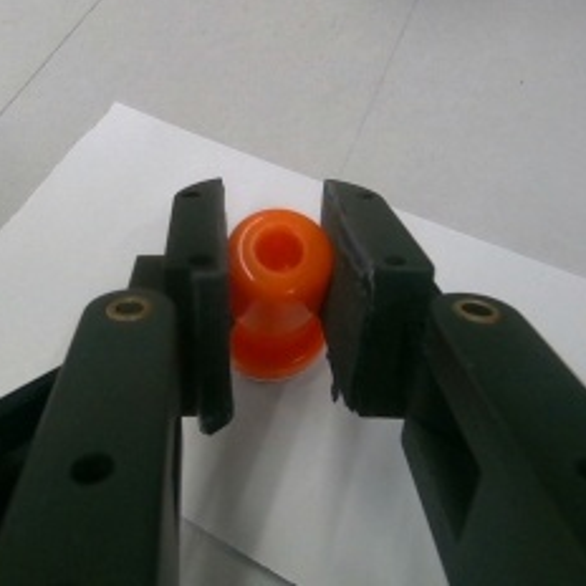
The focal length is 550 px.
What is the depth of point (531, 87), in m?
0.151
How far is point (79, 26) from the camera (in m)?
0.164
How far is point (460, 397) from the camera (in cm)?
6.5
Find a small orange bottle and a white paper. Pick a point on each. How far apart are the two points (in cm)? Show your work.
Small orange bottle: at (276, 246), depth ≈ 9.7 cm
White paper: at (299, 491), depth ≈ 9.9 cm
Difference across the image ≈ 4.4 cm
Depth difference = 9.9 - 9.7 = 0.2 cm
Distance = √(difference across the image² + depth difference²) = √(4.4² + 0.2²) = 4.4 cm
